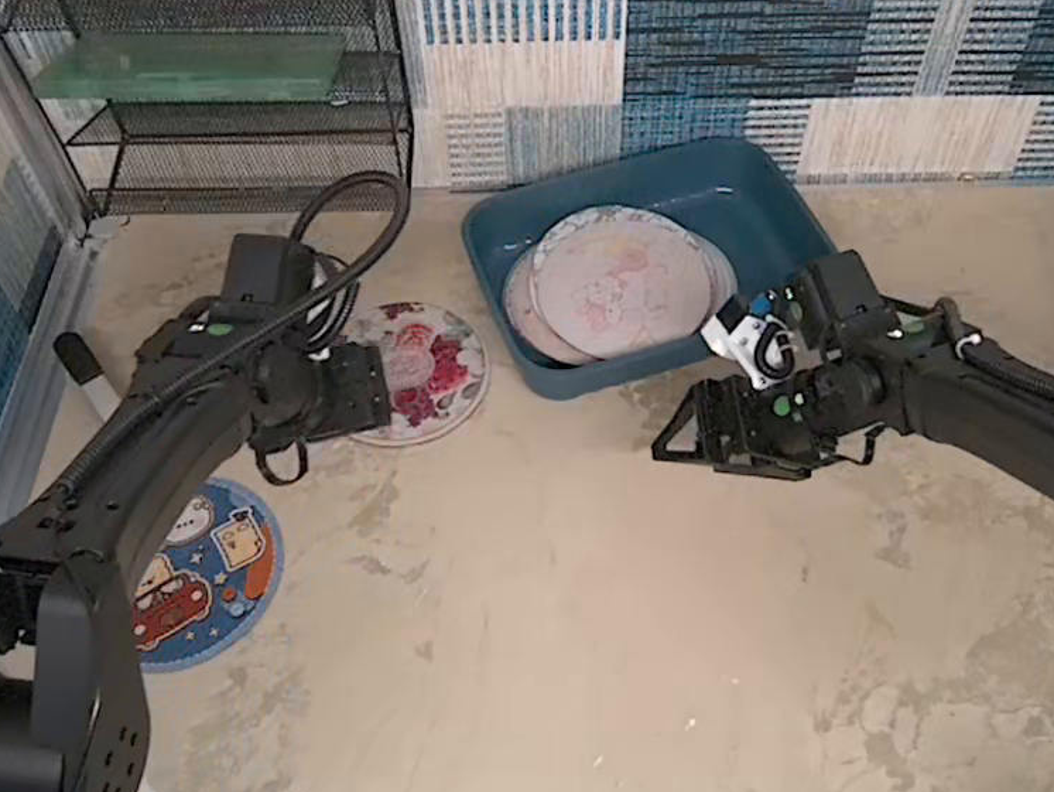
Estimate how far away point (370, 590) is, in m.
0.947
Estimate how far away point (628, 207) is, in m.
1.176
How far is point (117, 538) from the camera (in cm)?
50.3
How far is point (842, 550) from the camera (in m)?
0.952
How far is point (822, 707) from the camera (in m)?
0.868
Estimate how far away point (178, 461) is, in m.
0.567
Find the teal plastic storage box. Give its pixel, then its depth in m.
(774, 236), 1.172 m
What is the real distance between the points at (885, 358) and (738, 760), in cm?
36.1
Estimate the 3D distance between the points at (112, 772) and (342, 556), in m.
0.484
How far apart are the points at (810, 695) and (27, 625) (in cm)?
62.0
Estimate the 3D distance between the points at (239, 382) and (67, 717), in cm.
22.0
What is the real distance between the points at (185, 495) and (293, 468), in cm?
43.7
